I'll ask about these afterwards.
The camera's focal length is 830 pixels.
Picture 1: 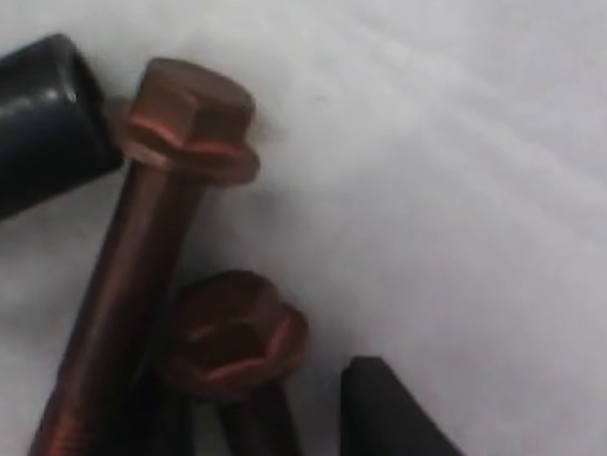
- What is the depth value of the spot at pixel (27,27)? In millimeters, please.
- The z-distance from the camera to the spot at pixel (27,27) is 100 millimeters.
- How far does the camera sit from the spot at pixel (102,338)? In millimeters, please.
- Looking through the camera, the spot at pixel (102,338) is about 104 millimeters away.
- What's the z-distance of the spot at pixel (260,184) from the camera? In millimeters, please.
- The camera is separated from the spot at pixel (260,184) by 112 millimeters.
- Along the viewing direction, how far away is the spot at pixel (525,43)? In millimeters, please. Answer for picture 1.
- The spot at pixel (525,43) sits 112 millimeters from the camera.
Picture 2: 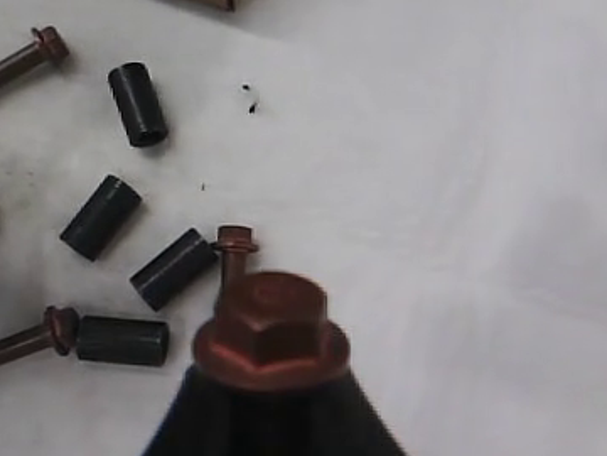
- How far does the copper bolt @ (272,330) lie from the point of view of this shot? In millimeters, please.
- The copper bolt @ (272,330) has a depth from the camera of 96 millimeters.
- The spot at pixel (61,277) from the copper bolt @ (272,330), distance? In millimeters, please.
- A straight line from the spot at pixel (61,277) to the copper bolt @ (272,330) would be 270 millimeters long.
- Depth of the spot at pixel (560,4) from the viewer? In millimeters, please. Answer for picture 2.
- The spot at pixel (560,4) has a depth from the camera of 376 millimeters.
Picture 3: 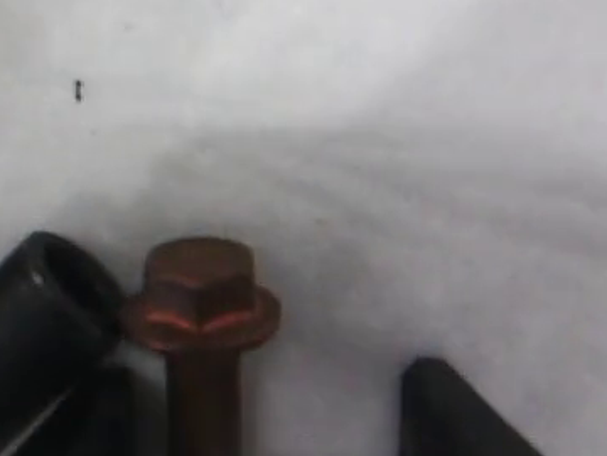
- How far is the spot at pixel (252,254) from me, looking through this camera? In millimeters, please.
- From where the picture was taken, the spot at pixel (252,254) is about 104 millimeters away.
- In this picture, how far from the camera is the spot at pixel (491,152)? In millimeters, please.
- The depth of the spot at pixel (491,152) is 111 millimeters.
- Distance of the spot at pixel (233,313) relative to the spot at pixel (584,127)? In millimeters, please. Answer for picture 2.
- A string stretched from the spot at pixel (584,127) to the spot at pixel (233,313) would measure 299 millimeters.
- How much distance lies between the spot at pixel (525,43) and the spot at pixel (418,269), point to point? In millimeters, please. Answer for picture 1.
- The vector from the spot at pixel (525,43) to the spot at pixel (418,269) has a length of 35 millimeters.
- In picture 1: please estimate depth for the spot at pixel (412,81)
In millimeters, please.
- The spot at pixel (412,81) has a depth from the camera of 111 millimeters.
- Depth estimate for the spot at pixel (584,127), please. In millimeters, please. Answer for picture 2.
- The depth of the spot at pixel (584,127) is 363 millimeters.
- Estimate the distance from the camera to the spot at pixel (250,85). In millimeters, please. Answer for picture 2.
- The depth of the spot at pixel (250,85) is 368 millimeters.
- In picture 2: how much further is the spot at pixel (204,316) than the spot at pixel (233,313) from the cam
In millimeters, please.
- The extra depth of the spot at pixel (204,316) over the spot at pixel (233,313) is 246 millimeters.
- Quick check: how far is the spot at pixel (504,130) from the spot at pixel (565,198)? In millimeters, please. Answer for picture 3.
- The estimated distance from the spot at pixel (565,198) to the spot at pixel (504,130) is 13 millimeters.
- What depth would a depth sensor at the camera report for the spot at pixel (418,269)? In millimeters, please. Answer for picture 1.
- The distance from the camera to the spot at pixel (418,269) comes out to 121 millimeters.
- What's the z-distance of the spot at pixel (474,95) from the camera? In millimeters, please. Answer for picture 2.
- The spot at pixel (474,95) sits 366 millimeters from the camera.
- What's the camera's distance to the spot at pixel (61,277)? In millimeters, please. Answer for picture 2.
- The range from the camera to the spot at pixel (61,277) is 348 millimeters.
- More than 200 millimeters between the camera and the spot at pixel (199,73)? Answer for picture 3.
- Nope.
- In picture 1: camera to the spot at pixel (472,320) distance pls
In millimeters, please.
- In camera coordinates, the spot at pixel (472,320) has a depth of 125 millimeters.
